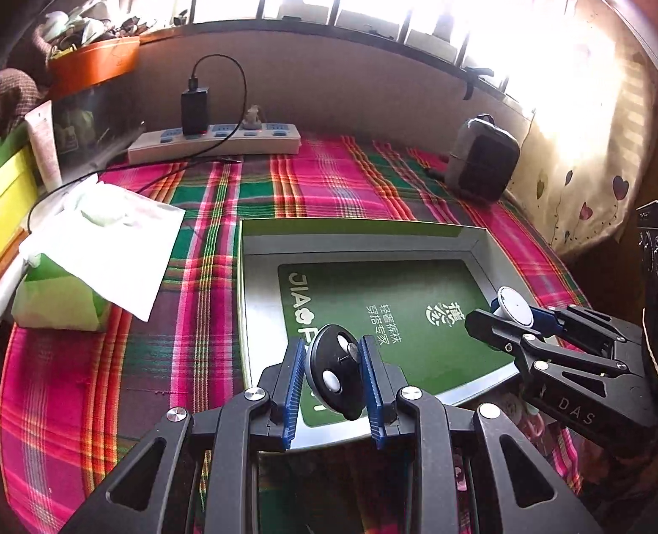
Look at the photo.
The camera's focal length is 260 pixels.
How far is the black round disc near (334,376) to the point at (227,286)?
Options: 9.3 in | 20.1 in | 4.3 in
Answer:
4.3 in
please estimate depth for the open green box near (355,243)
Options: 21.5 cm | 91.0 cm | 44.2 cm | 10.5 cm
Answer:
21.5 cm
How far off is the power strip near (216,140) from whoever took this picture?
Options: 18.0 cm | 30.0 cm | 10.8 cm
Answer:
30.0 cm
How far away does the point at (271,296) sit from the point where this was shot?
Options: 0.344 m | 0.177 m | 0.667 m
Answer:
0.177 m
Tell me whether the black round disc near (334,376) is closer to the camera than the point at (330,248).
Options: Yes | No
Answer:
Yes
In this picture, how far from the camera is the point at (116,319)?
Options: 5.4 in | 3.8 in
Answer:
5.4 in
